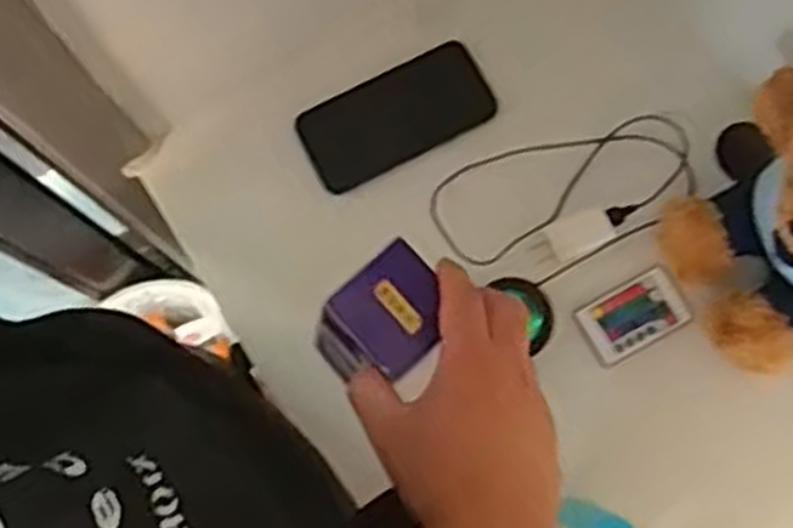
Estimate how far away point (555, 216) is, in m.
0.77
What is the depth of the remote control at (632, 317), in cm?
75.9
